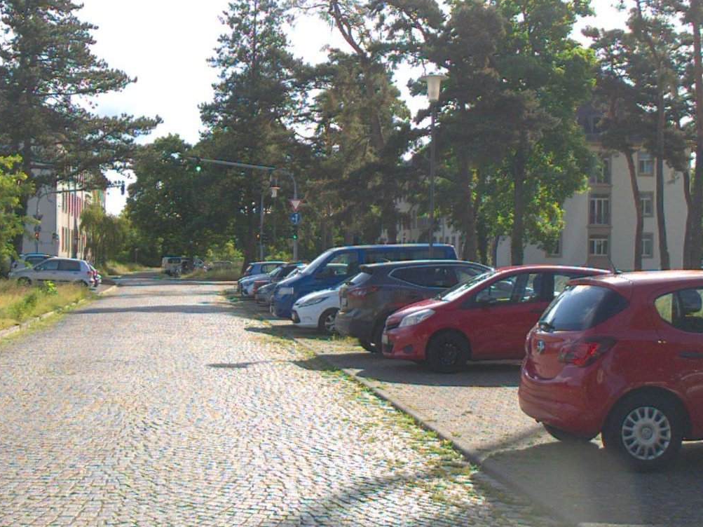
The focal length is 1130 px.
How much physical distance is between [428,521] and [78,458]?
3.00m

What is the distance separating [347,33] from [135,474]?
66.1 m

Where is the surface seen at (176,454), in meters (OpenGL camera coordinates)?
(-1.34, -1.39, -8.56)

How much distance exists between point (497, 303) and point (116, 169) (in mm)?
53135

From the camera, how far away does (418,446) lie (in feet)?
32.5

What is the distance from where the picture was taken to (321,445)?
367 inches

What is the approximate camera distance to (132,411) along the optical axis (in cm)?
1094

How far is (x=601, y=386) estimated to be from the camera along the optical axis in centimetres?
888

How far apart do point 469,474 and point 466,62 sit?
5030 cm

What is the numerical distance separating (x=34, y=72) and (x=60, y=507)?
6010cm

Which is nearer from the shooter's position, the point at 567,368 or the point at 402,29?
the point at 567,368

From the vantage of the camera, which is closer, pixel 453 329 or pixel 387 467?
pixel 387 467

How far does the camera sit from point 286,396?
1272cm

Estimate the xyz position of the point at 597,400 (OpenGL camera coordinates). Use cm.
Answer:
(188, -100, -889)

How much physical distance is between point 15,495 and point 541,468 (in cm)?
399

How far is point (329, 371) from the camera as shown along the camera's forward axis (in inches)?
656

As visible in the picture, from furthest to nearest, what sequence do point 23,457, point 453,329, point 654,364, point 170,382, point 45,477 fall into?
point 453,329 > point 170,382 > point 654,364 > point 23,457 > point 45,477

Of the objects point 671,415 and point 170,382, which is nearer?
point 671,415

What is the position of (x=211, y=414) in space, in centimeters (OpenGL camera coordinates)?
(-135, -138, -1081)

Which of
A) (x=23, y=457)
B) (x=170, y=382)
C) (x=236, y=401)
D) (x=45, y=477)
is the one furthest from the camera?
(x=170, y=382)

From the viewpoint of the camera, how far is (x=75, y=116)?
7279 centimetres

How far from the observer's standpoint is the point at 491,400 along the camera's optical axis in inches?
513

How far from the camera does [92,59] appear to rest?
69.0 m
